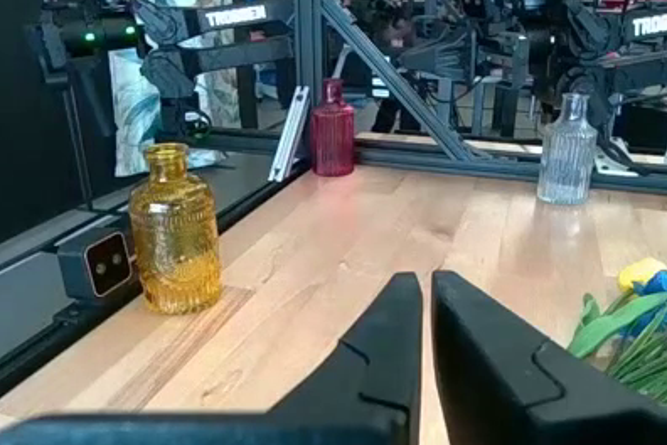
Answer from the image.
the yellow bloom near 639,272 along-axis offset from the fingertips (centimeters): 30.4
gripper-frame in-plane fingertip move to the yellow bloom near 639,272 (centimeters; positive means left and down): (-21.6, 15.1)
